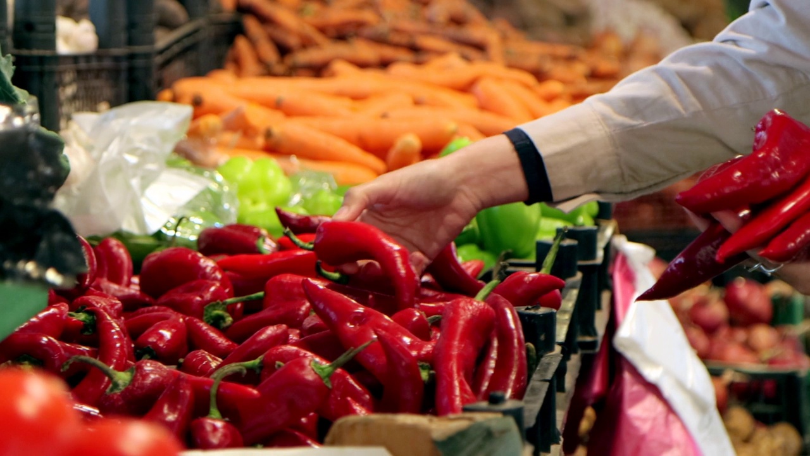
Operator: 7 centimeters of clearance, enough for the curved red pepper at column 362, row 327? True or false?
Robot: True
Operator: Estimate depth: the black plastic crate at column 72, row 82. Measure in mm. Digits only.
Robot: 1909
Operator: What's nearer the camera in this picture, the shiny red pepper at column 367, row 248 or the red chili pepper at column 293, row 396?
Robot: red chili pepper
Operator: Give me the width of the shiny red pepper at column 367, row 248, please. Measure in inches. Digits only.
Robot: 1.6
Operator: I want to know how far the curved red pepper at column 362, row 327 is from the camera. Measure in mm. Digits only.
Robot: 1162
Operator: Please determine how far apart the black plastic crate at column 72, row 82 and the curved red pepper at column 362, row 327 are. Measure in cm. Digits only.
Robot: 91.0
